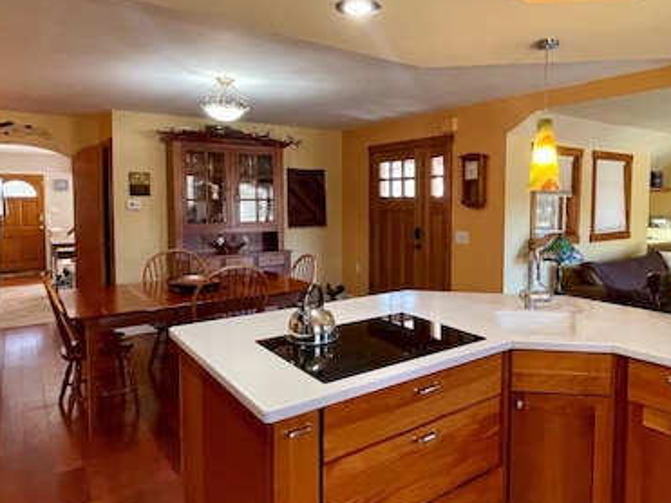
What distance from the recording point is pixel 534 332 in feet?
6.81

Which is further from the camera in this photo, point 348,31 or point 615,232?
point 615,232

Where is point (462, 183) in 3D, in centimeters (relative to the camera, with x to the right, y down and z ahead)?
(129, -69, 465)

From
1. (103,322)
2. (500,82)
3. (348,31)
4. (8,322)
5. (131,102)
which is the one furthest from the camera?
(8,322)

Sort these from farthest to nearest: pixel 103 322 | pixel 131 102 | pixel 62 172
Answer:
pixel 62 172, pixel 131 102, pixel 103 322

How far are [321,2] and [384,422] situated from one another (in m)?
1.48

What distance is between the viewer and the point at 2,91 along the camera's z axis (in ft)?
13.4

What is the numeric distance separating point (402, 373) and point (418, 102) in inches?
135

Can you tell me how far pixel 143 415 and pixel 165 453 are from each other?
1.87 feet

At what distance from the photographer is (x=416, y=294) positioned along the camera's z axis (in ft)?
8.76

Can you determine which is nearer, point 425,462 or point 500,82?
point 425,462

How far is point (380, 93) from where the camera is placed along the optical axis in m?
3.98

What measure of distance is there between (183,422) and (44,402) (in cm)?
206

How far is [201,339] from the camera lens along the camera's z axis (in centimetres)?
185

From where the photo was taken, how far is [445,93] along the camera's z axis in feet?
13.0

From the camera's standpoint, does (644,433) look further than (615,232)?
No

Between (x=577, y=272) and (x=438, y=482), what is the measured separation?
12.2 feet

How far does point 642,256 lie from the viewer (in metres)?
5.19

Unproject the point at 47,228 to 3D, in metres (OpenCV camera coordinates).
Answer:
(-5.11, -0.44, 8.98)

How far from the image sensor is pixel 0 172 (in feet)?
29.0

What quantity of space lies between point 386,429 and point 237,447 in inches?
17.8

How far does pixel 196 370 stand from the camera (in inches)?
70.0

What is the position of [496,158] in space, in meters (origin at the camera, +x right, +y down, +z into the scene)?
(1.50, -0.87, 4.24)
